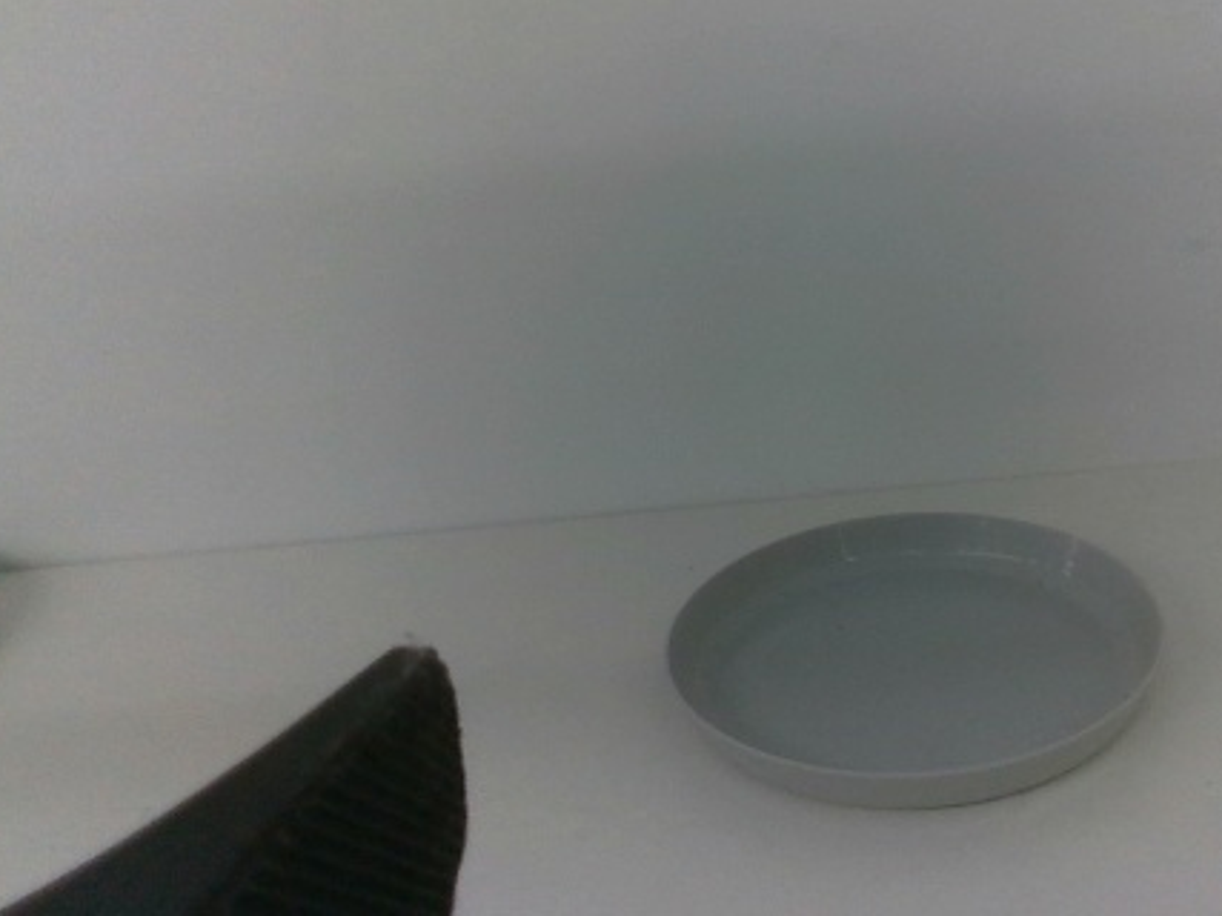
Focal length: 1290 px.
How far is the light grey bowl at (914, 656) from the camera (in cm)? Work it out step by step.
Actual size ≈ 18.1 cm
Edge pixels: (668, 659), (1154, 659)
Apparent size = 1154 - 668 = 486 px
Distance = focal length * actual size / apparent size = 1290 * 18.1 / 486 = 48.0 cm
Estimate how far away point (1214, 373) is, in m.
0.633
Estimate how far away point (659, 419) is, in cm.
64.3
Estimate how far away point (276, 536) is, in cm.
66.9
